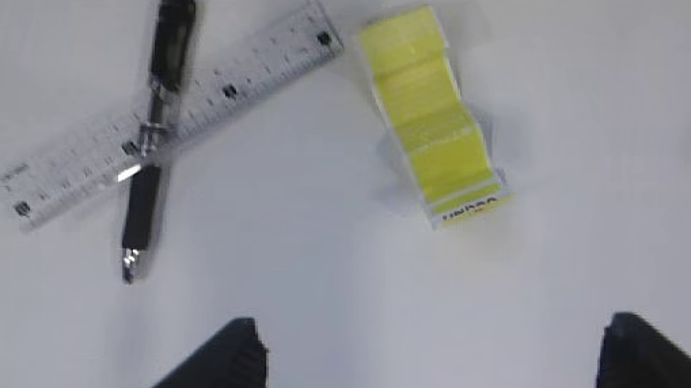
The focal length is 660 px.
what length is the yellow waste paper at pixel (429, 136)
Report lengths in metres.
I'd say 0.096 metres.
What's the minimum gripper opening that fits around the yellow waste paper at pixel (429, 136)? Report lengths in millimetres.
The yellow waste paper at pixel (429, 136): about 36 millimetres.
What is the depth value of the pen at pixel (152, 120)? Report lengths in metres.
The pen at pixel (152, 120) sits about 0.302 metres away.
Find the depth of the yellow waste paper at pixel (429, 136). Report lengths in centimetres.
The yellow waste paper at pixel (429, 136) sits about 30.3 centimetres away.
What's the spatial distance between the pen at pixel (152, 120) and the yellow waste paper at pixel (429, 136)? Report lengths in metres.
0.125 metres
